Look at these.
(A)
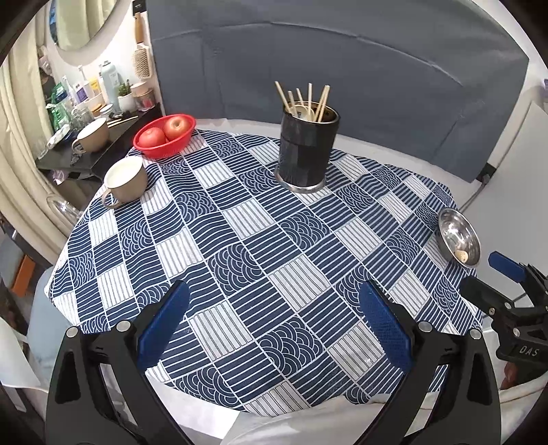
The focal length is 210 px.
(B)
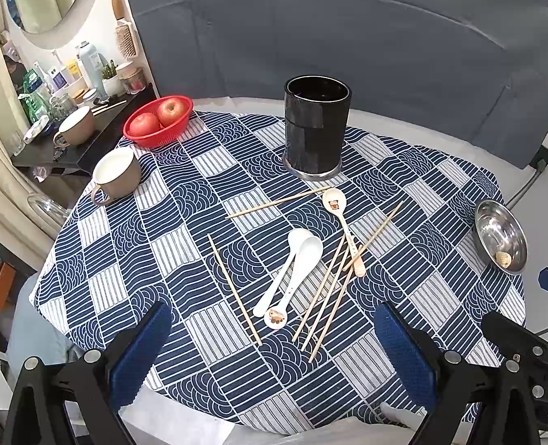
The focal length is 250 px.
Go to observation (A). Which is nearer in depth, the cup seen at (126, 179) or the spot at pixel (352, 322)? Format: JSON {"estimate": "spot at pixel (352, 322)"}
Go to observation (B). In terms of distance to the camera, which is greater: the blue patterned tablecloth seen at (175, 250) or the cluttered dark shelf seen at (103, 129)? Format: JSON {"estimate": "cluttered dark shelf"}
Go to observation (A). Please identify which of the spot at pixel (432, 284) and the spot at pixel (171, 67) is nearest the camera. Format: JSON {"estimate": "spot at pixel (432, 284)"}
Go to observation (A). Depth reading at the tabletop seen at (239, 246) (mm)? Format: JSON {"estimate_mm": 352}
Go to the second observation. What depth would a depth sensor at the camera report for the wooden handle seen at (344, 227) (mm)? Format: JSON {"estimate_mm": 383}
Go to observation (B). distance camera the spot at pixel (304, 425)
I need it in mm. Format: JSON {"estimate_mm": 237}
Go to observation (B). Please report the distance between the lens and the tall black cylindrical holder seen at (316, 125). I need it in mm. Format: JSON {"estimate_mm": 357}
